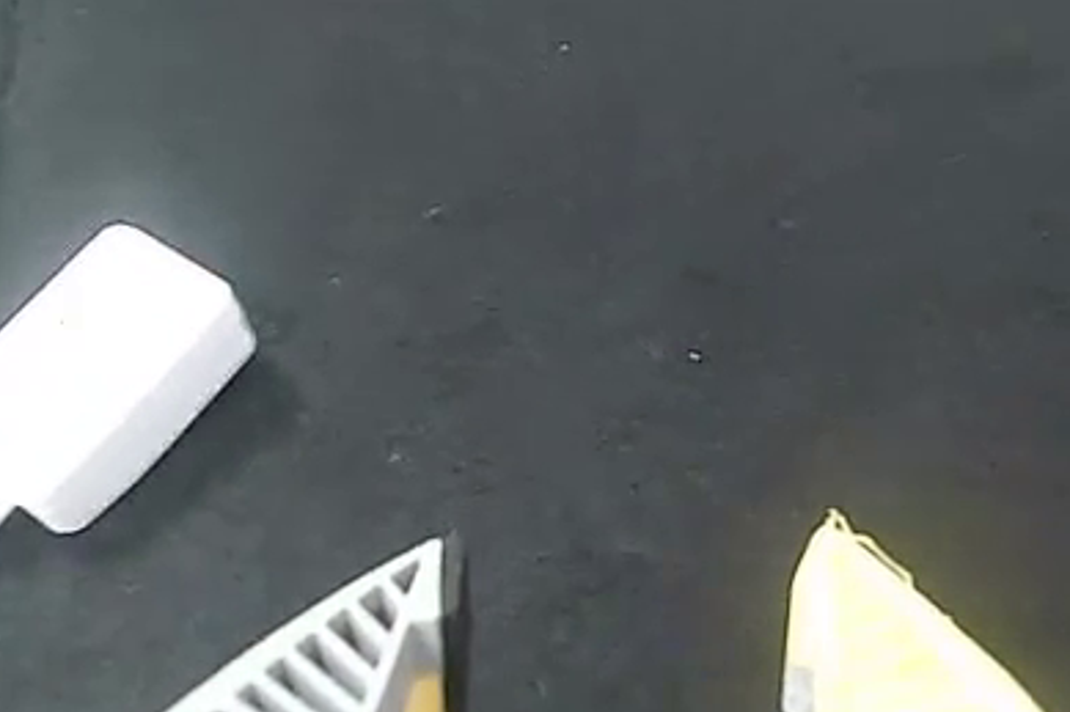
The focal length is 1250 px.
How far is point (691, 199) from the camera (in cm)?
27.0
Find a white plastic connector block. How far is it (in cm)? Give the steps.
Position in the image: (122, 347)
Edges: (11, 322), (153, 464)
Apparent size = √((153 − 11)² + (464 − 322)²) = 201 px
Real size ≈ 3.6 cm
Depth = focal length × real size / apparent size = 1250 × 3.6 / 201 = 22.4 cm
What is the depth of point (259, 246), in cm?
26.3
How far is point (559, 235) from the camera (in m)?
0.264
